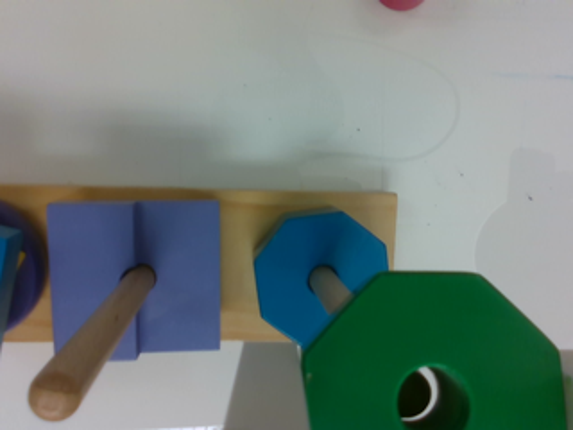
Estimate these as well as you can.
Input: How far into the scene is point (122, 67), counting from the camera? I need it in inches. Round it. Tell me briefly.
Output: Depth: 12 inches.
Input: If I'm looking through this camera, how far away is point (283, 180)? I need it in inches. Round it. Answer in a sentence.
Output: It's 13 inches away.
Input: Is distance camera to point (437, 122) smaller than 10 inches?
Output: no
Input: Let me know the depth of point (398, 214). I need it in inches. Round it. Tell me briefly.
Output: 13 inches or so.
